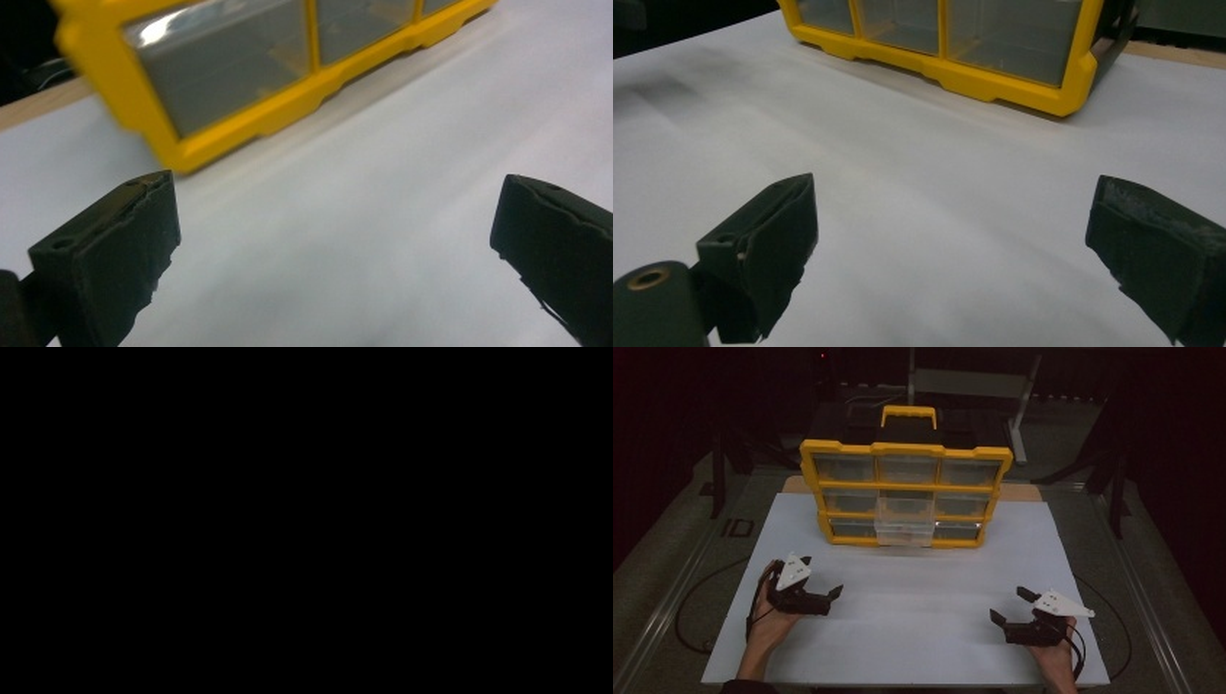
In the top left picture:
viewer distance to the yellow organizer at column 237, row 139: 23 centimeters.
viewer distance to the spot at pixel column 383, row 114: 26 centimeters.
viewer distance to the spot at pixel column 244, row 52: 20 centimeters.
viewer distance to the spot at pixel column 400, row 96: 27 centimeters.
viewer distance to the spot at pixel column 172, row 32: 16 centimeters.
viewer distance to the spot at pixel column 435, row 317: 16 centimeters.
